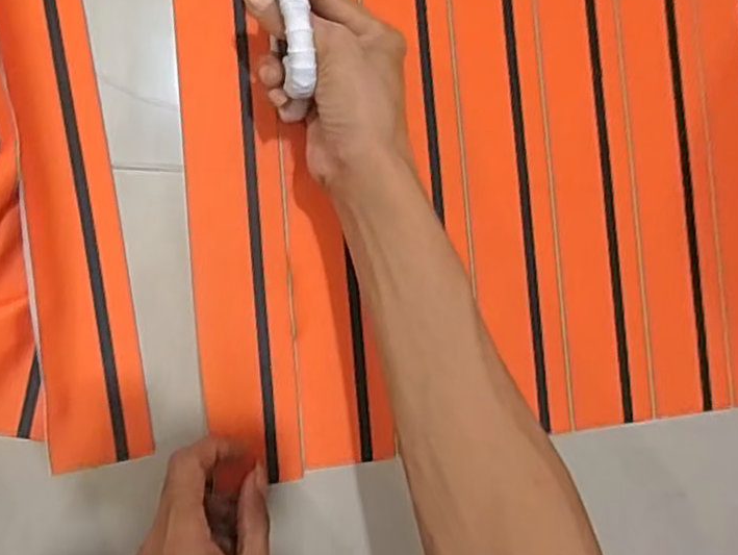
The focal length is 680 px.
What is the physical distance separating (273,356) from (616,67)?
0.998ft

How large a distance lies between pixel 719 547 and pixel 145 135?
0.48 m

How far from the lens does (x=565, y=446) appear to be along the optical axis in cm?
48.7

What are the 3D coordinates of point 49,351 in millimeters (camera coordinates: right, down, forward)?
(-183, 41, 375)

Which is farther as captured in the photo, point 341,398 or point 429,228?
point 341,398

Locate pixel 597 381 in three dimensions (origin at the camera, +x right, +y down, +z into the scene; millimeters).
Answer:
(151, 67, 489)

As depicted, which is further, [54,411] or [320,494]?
[320,494]

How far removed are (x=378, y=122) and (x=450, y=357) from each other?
0.12m

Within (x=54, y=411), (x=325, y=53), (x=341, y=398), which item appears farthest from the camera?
(x=341, y=398)

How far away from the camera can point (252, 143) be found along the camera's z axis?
1.348 ft

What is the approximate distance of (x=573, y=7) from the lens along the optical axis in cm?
45.2

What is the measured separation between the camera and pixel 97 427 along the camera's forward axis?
0.40 meters

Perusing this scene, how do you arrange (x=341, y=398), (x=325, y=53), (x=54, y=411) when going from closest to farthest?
(x=325, y=53) < (x=54, y=411) < (x=341, y=398)

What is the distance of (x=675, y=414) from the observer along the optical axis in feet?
1.66

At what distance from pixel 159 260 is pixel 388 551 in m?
0.23

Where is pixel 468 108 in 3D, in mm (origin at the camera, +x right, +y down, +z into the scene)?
(65, -114, 451)

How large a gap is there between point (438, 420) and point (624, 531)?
0.770 ft

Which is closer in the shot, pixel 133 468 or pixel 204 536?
pixel 204 536

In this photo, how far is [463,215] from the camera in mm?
454

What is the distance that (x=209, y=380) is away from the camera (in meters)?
0.41

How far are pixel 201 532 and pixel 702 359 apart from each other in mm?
357

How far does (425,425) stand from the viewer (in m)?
0.34

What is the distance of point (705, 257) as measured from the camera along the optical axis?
50.6 centimetres
